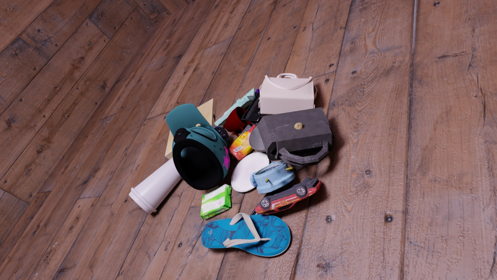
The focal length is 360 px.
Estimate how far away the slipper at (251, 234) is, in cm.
98.6
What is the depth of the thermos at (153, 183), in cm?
140.2
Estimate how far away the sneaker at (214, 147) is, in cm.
139.8
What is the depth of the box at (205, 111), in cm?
161.3
